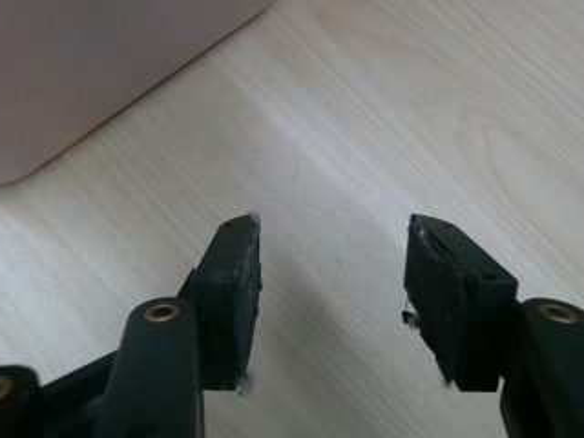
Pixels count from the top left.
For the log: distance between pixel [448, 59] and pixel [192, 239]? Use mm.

I get 136 mm.

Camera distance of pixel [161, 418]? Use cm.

It's about 4.8 cm away.

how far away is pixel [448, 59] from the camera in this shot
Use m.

Its depth is about 0.175 m.

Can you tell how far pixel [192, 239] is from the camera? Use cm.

Depth: 13.3 cm.

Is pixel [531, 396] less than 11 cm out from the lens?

yes

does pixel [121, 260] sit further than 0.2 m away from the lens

no

